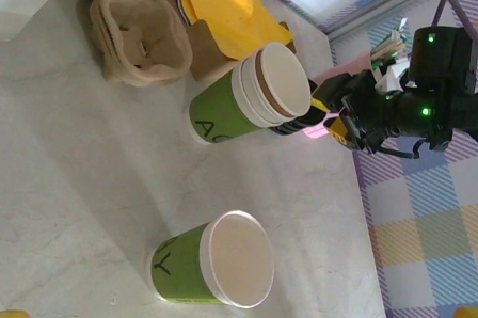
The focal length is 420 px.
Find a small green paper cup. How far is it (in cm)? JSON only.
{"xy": [219, 263], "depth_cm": 36.0}
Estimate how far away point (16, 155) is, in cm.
36.3
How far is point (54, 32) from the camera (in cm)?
42.6
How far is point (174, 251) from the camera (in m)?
0.397
